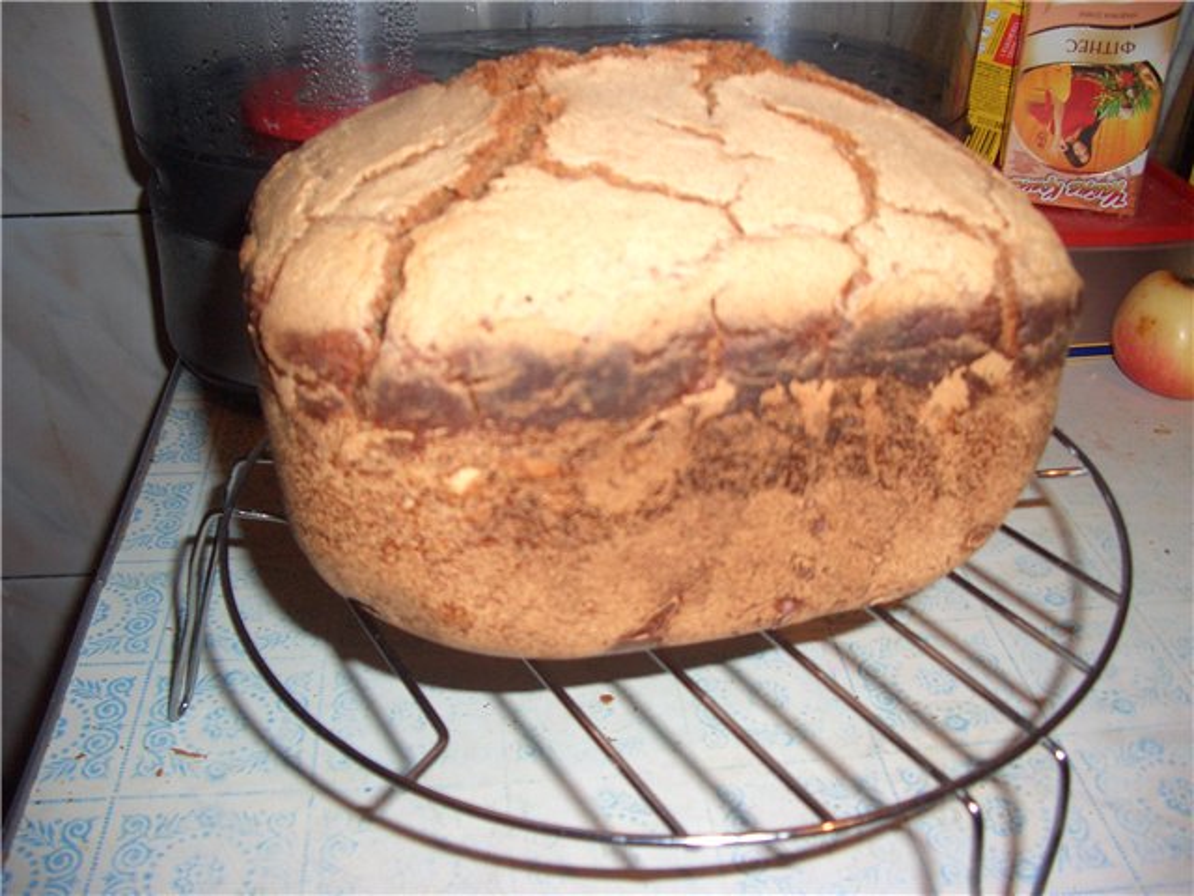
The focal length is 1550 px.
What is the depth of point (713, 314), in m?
0.350
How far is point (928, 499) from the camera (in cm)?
38.8
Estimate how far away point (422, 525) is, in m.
0.361
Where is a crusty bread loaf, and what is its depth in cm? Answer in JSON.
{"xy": [646, 351], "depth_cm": 34.7}
